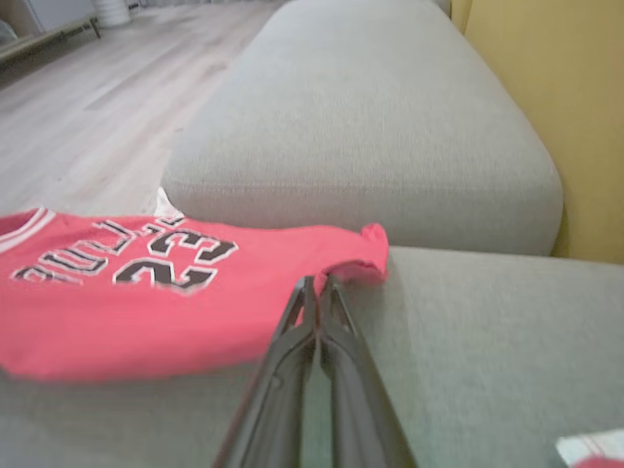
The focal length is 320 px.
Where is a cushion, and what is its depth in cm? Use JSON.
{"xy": [361, 129], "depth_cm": 42.6}
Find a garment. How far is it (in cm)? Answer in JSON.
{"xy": [101, 298], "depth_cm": 22.2}
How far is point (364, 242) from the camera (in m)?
0.266
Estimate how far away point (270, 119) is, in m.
0.455
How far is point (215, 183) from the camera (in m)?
0.409
